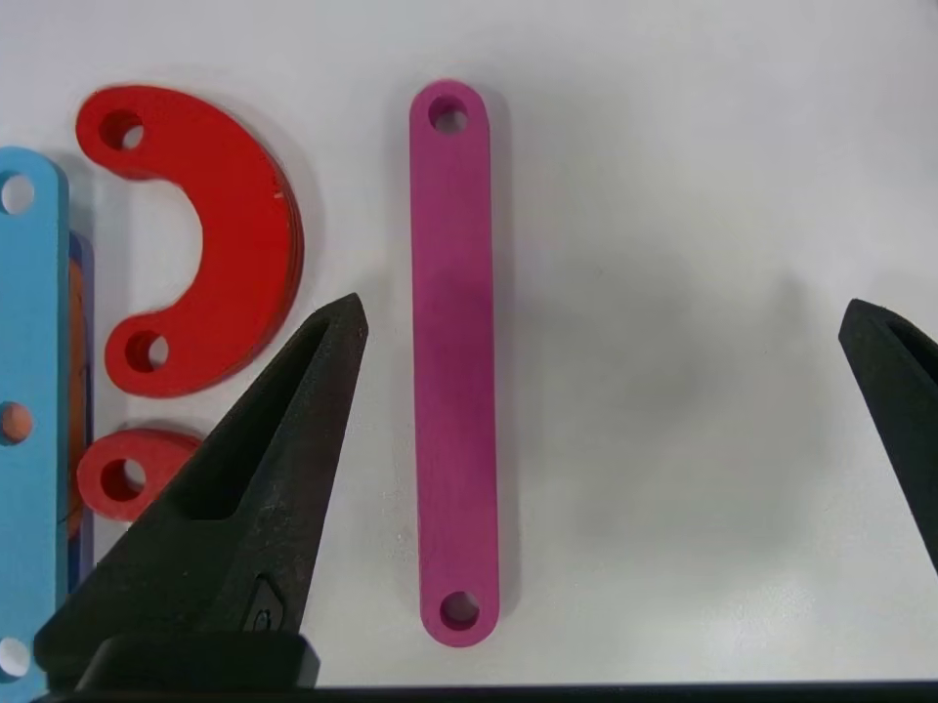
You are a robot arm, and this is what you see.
If x were measured leftward from the right edge, which of the blue strip @ column 10, row 419 and the image centre would have the higher x, the centre or the object?
the object
Would pushing the blue strip @ column 10, row 419 toward the pink strip @ column 453, row 362 send it rightward in this image?
yes
